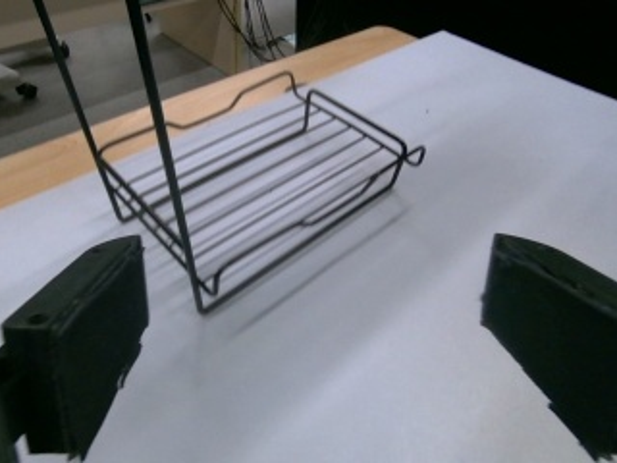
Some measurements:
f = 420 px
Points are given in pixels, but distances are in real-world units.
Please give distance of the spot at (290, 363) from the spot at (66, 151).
30.6 centimetres
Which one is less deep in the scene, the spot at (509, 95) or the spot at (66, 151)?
The spot at (66, 151)
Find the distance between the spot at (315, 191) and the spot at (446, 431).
19.8 centimetres
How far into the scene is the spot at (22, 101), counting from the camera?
144.2 centimetres
